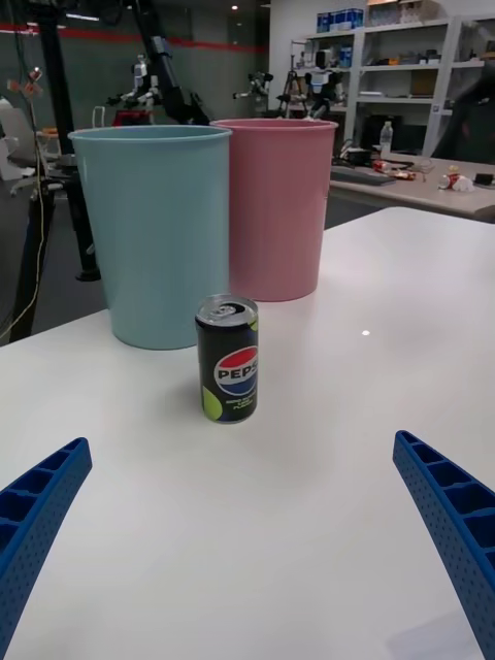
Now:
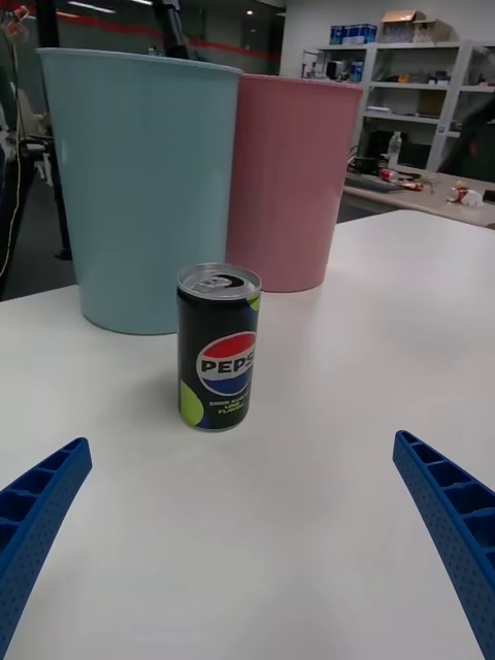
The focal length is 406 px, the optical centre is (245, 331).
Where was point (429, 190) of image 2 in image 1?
[421, 178]
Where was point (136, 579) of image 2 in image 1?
[185, 528]
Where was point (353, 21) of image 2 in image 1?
[338, 7]
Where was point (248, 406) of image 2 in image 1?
[256, 402]
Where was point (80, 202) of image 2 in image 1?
[110, 248]
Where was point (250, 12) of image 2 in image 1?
[234, 7]
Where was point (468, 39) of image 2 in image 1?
[457, 15]
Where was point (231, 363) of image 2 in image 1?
[240, 371]
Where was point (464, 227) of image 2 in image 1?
[448, 220]
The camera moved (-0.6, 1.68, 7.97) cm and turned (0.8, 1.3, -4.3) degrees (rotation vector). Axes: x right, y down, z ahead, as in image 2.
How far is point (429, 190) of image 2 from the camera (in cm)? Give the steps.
In image 1: (421, 178)
Lens distortion: small
With the camera's turn undone = (421, 178) rotated by (-0.8, -1.3, 4.3) degrees = (420, 199)
Shift in x = 420 - 429 = -9 px, too small to triangulate
Depth ~ 184.3 cm
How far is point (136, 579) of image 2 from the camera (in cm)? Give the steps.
In image 1: (185, 528)
Lens distortion: small
With the camera's turn undone = (185, 528) rotated by (-0.8, -1.3, 4.3) degrees = (160, 530)
Shift in y = 530 - 579 = -49 px
Pixels from centre = 530 - 331 = 199 px
Depth = (focal length * move down - pixels from centre * move ahead) / shift = (406 * 1.68 - 199 * 7.97) / (-49) = (682.08 - 1586.03) / (-49) = -903.95 / (-49) = 18.4 cm
